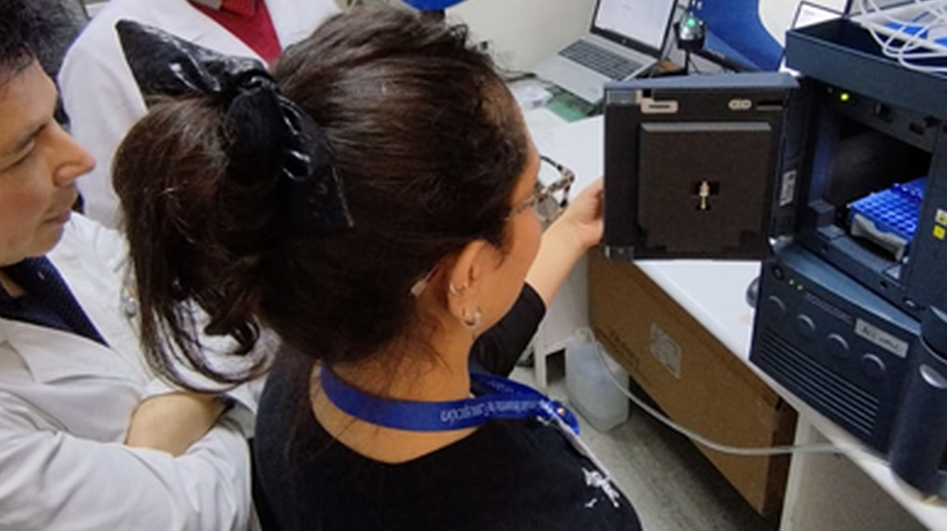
distance the cardboard box at x=693, y=378 and the laptop computer at x=617, y=33
A) 9 cm
B) 68 cm
C) 35 cm
D) 18 cm
B
Guess the length of the black hair bow at x=248, y=123.
A) 32 cm
B) 20 cm
C) 49 cm
B
